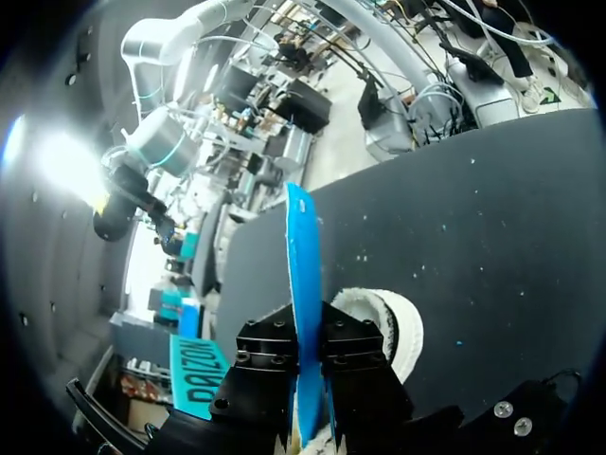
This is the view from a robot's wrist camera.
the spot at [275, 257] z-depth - 348 millimeters
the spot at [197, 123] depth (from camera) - 1422 millimeters
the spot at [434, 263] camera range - 134 millimeters
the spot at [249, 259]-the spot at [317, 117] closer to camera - the spot at [249, 259]
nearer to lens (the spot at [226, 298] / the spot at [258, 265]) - the spot at [258, 265]
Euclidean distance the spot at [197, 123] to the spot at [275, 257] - 1816 millimeters
